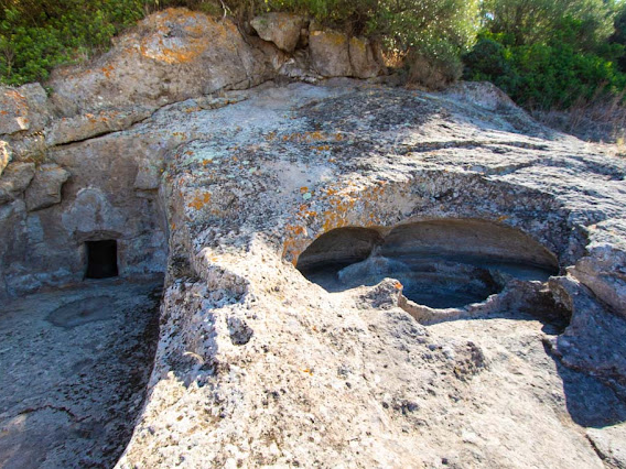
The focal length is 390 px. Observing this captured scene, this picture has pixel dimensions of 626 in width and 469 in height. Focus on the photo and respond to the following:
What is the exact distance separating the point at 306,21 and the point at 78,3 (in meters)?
3.52

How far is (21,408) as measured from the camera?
11.0 feet

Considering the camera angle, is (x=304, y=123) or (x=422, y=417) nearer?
(x=422, y=417)

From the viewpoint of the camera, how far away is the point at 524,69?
29.5ft

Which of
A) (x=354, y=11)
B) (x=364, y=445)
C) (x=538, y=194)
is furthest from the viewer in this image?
(x=354, y=11)

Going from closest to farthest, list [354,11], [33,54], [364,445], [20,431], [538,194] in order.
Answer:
[364,445], [20,431], [538,194], [33,54], [354,11]

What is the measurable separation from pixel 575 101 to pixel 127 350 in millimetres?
10074

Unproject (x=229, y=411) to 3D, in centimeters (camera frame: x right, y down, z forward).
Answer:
(-45, 97, 215)

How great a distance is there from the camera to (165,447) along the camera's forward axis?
77.8 inches

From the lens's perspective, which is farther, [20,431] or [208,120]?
[208,120]

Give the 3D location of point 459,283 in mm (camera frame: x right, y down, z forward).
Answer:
(1743, 585, 4630)

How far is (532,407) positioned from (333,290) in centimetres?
209

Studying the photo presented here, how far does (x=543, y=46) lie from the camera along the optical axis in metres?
9.28

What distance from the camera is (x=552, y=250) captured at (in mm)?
3824

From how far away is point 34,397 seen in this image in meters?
3.48

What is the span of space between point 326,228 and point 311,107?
296 centimetres

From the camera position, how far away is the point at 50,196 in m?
5.43

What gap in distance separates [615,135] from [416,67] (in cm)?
390

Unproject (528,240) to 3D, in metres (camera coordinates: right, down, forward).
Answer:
(2.43, 0.07, 4.36)

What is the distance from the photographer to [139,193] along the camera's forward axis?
572cm

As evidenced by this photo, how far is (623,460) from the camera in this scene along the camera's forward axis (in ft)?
7.59

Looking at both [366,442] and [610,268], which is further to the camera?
[610,268]

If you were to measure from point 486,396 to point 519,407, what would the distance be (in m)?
0.22
